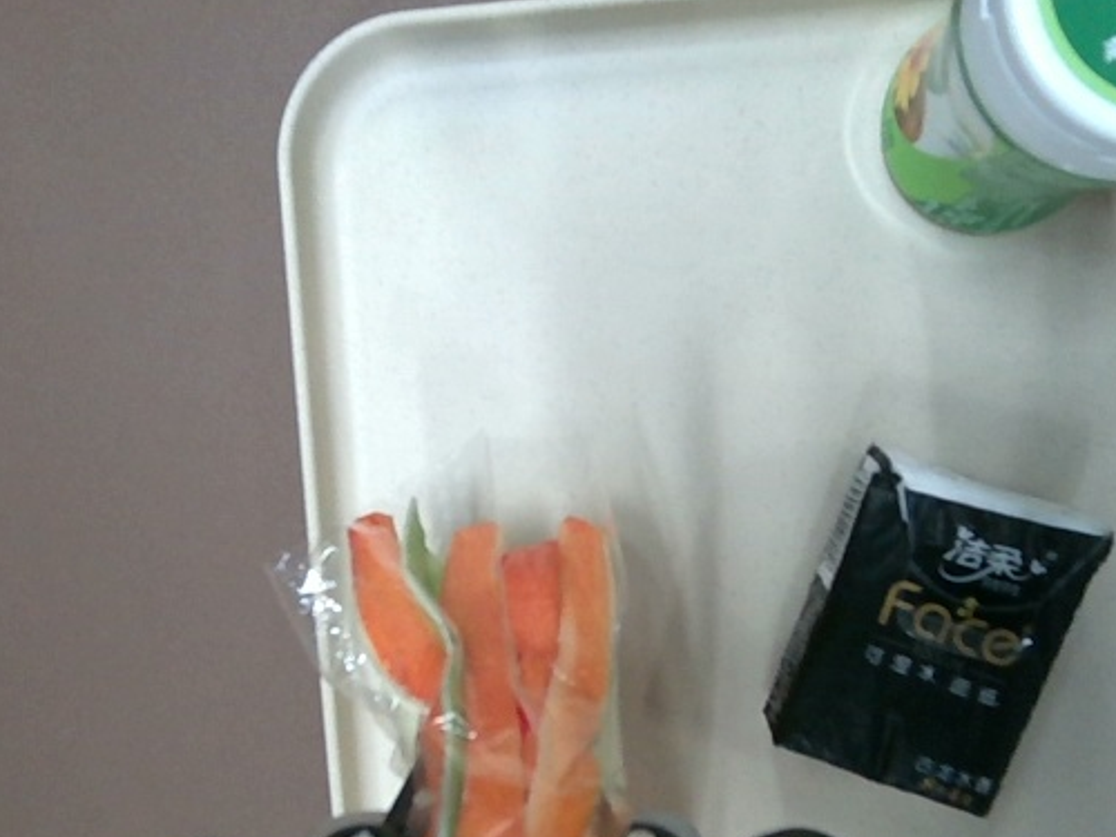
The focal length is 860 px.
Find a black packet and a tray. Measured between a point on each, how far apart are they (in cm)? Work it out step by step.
Black packet: at (951, 579), depth ≈ 18.6 cm
Tray: at (610, 217), depth ≈ 21.4 cm
Offset in the image plane ≈ 11.3 cm
Depth offset = 21.4 − 18.6 = 2.8 cm
Straight-line distance = √(offset in the image plane² + depth offset²) = √(11.3² + 2.8²) = 11.6 cm
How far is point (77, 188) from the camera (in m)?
0.231
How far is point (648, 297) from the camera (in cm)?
21.5
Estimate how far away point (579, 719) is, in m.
0.136
